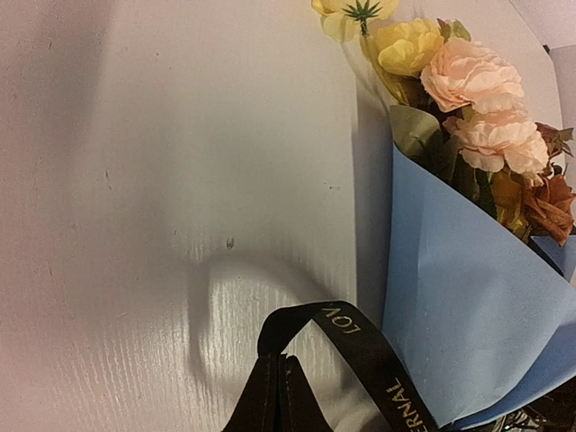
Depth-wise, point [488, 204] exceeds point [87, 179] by 1.6in.
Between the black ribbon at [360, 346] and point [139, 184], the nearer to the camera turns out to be point [139, 184].
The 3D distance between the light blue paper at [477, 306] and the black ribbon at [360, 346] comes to 2.4in.
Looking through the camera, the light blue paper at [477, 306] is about 4.7in away.
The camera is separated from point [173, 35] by 4.6in.
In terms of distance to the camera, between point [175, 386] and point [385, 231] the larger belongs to point [385, 231].
